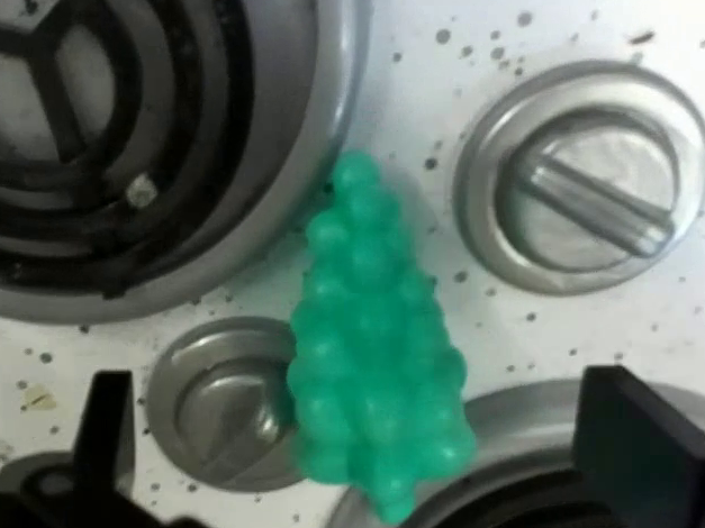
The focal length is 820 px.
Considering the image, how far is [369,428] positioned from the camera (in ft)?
0.548

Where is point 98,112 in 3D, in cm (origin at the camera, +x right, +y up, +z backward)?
(-5.5, 3.3, -17.5)

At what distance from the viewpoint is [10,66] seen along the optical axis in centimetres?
17.0

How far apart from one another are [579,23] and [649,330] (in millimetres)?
77

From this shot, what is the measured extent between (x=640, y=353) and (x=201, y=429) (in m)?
0.109

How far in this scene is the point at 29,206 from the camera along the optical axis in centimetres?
17.8

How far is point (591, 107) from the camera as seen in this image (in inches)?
7.11

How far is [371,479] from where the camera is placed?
0.170 metres

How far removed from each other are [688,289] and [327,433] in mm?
95

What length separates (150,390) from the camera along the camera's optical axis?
20.5cm

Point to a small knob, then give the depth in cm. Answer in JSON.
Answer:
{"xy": [225, 402], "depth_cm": 20.1}

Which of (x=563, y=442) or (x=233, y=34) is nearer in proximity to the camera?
(x=233, y=34)

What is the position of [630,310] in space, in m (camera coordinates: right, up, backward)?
(0.065, -0.011, -0.209)

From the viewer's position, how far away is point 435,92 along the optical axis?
182 mm

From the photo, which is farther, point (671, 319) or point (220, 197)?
point (671, 319)

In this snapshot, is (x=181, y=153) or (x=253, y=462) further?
(x=253, y=462)

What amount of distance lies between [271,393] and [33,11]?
102mm

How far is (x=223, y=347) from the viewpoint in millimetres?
200
